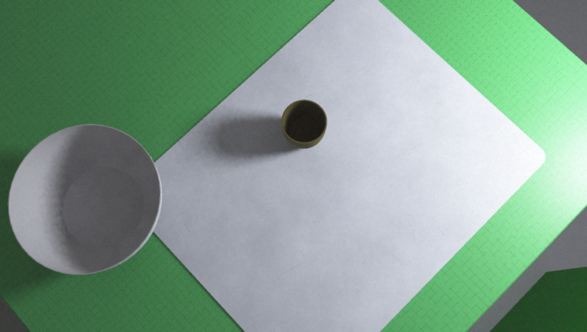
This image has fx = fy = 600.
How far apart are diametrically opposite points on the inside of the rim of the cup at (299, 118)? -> about 5.1 centimeters
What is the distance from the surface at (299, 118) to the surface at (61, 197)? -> about 31.0 centimeters
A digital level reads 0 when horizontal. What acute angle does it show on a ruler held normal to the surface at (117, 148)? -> about 34 degrees
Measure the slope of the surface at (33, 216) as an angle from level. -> about 60 degrees
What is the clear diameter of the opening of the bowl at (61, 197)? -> about 16.9 centimeters
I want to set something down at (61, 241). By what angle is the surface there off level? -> about 49 degrees
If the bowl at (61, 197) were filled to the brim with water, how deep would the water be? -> about 6.6 centimeters
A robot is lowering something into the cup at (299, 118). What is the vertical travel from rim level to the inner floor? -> about 4.6 centimeters
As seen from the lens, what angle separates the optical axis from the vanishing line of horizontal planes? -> about 77 degrees
